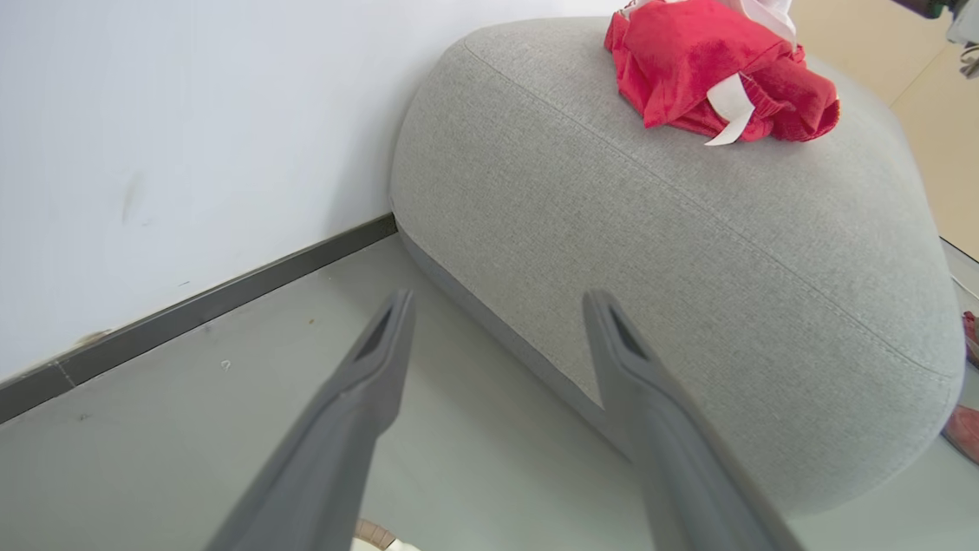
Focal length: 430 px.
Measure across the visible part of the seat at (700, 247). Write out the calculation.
True size ≈ 51.9 cm
Opposite edges: (400, 128), (963, 351)
Apparent size = √((963 - 400)² + (351 - 128)²) = 606 px
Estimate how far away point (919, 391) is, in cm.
28.4
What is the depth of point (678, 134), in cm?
34.8
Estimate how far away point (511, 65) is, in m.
0.38
